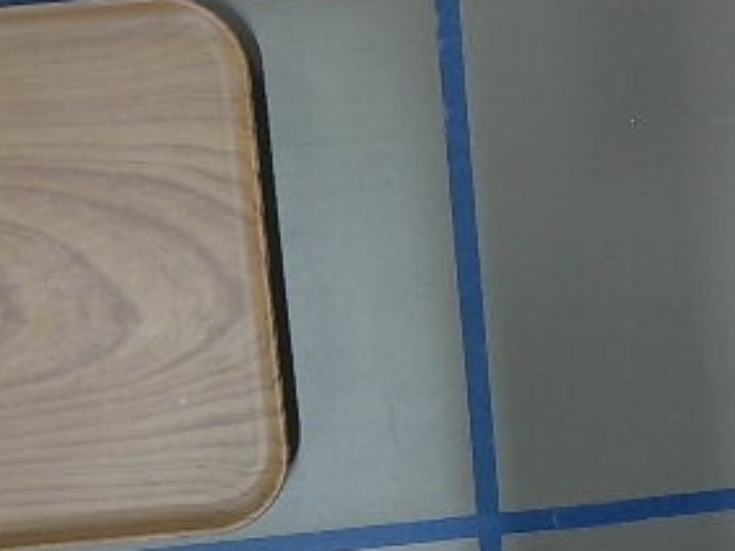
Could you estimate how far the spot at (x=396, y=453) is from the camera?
Looks like 53 centimeters.
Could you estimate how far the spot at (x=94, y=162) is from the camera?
Looks like 51 centimeters.
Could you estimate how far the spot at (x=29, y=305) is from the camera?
Looks like 52 centimeters.
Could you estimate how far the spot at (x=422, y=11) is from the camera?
Looks like 49 centimeters.
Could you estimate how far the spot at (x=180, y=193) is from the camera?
Looks like 51 centimeters.
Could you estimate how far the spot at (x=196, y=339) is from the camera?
Looks like 52 centimeters.
